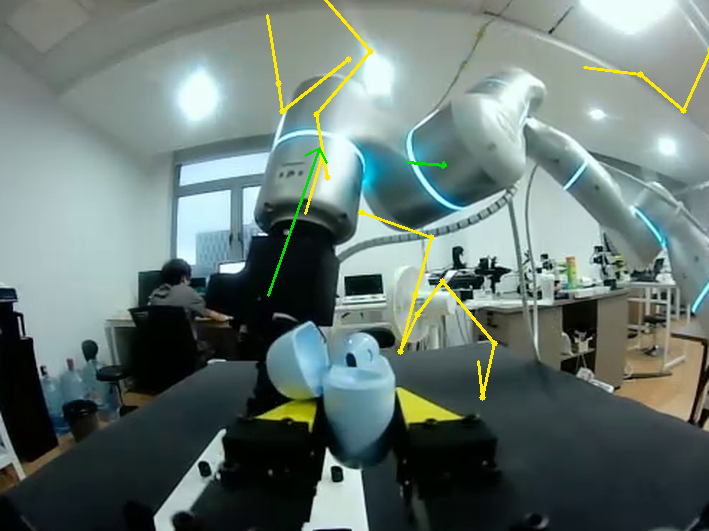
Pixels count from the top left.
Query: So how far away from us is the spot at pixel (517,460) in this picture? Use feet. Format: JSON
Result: {"estimate_ft": 0.6}
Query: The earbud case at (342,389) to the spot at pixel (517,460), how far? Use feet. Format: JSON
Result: {"estimate_ft": 0.7}
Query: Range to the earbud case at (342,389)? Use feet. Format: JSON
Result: {"estimate_ft": 0.3}
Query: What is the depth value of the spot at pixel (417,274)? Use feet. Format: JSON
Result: {"estimate_ft": 4.1}
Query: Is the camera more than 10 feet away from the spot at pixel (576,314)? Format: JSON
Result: {"estimate": false}
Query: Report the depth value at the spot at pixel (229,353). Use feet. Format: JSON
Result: {"estimate_ft": 6.7}
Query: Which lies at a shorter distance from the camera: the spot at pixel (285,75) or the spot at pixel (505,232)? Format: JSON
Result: {"estimate": "spot at pixel (285,75)"}
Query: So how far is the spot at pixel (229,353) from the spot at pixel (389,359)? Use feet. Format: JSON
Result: {"estimate_ft": 5.8}
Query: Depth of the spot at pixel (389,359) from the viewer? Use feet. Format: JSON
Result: {"estimate_ft": 2.0}
